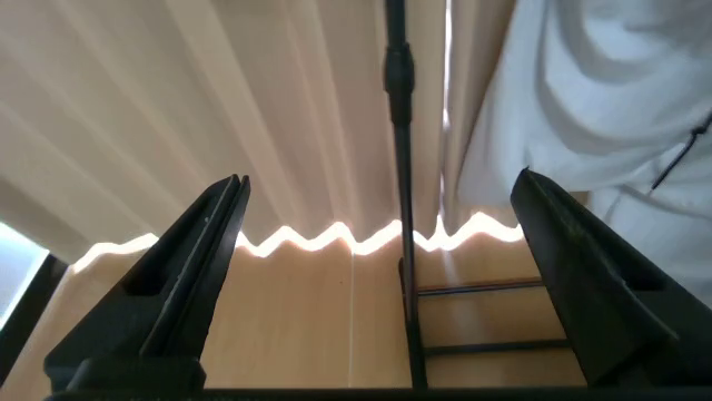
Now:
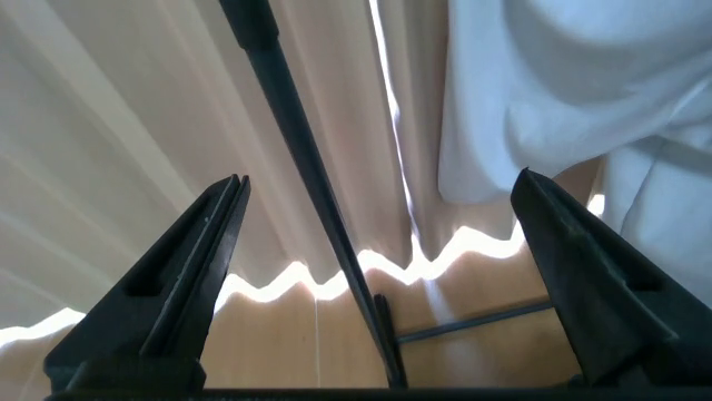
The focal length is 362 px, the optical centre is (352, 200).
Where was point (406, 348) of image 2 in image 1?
[423, 300]
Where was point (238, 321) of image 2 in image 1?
[288, 264]
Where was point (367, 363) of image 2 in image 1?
[392, 310]
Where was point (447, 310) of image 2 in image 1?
[458, 276]
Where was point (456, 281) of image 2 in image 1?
[467, 254]
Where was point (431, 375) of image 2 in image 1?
[438, 321]
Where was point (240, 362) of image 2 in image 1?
[290, 294]
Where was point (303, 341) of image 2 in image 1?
[341, 284]
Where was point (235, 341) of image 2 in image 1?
[286, 278]
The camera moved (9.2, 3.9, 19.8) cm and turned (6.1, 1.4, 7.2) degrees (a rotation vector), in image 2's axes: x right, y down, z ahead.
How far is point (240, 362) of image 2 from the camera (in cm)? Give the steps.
Same point in image 1: (290, 294)
Lens distortion: small
Without the rotation = (290, 294) rotated by (-6.1, -1.4, -7.2) degrees = (294, 345)
Disparity in x = 294 - 240 = 54 px
Pixels from centre = 294 - 352 = -58 px
Depth = (focal length * move right - pixels from centre * move ahead) / disparity = (362 * 9.2 - (-58) * 19.8) / 54 = (3330.4 - (-1148.4)) / 54 = 4478.8 / 54 = 82.9 cm
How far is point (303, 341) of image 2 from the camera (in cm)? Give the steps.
Same point in image 1: (341, 284)
Lens distortion: small
Without the rotation = (341, 284) rotated by (-6.1, -1.4, -7.2) degrees = (345, 327)
Disparity in x = 345 - 303 = 42 px
Pixels from centre = 345 - 352 = -7 px
Depth = (focal length * move right - pixels from centre * move ahead) / disparity = (362 * 9.2 - (-7) * 19.8) / 42 = (3330.4 - (-138.6)) / 42 = 3469 / 42 = 82.6 cm
